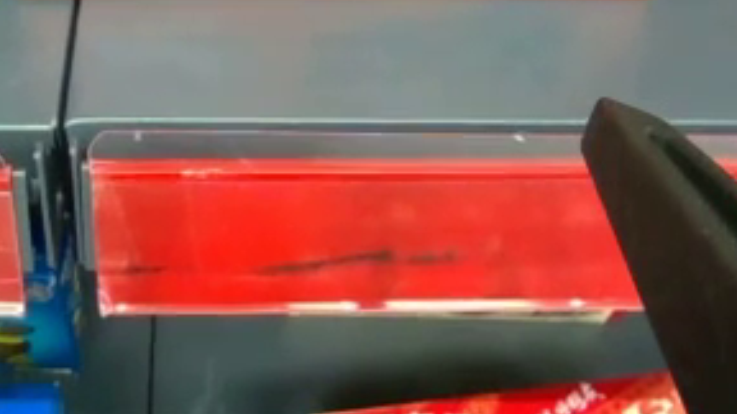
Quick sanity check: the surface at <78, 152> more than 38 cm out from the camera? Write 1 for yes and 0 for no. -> 0
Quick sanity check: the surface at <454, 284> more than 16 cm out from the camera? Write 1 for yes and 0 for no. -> 1
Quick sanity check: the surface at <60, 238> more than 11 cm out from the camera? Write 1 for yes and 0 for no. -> 1
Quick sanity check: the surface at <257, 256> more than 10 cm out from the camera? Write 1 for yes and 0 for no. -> 1
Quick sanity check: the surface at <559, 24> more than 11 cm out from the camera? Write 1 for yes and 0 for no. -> 1
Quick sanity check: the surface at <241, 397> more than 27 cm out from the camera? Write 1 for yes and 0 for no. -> 1
